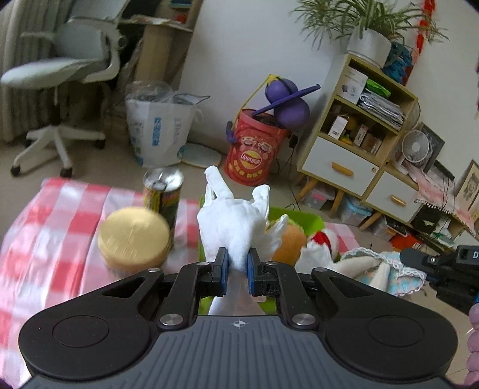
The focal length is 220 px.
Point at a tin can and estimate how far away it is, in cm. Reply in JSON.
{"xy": [163, 191], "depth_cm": 26.5}
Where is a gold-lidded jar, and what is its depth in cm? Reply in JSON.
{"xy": [133, 239], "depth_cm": 21.6}
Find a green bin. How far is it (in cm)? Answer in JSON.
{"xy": [311, 220], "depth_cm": 44.4}
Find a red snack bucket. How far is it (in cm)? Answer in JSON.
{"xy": [254, 149], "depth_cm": 104.3}
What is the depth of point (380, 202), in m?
1.007
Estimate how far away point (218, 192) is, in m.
0.185
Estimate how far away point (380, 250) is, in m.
1.068
